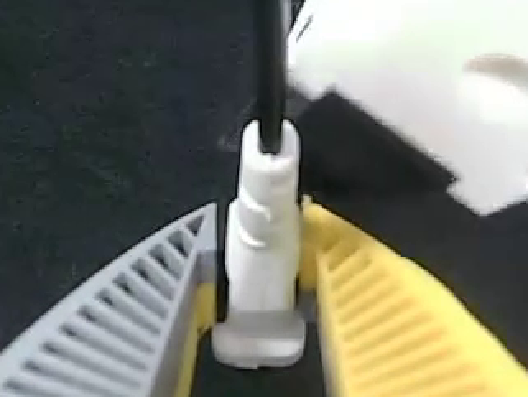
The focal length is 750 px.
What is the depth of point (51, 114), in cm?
25.6
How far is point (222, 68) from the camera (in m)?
0.282
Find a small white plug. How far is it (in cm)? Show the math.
Location: (260, 333)
Endpoints: (226, 244), (300, 244)
Span in pixels = 300 - 226 = 74 px
Physical span ≈ 1.2 cm
Distance = focal length · physical span / span in pixels = 750 · 1.2 / 74 = 12.2 cm
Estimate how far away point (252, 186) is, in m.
0.109
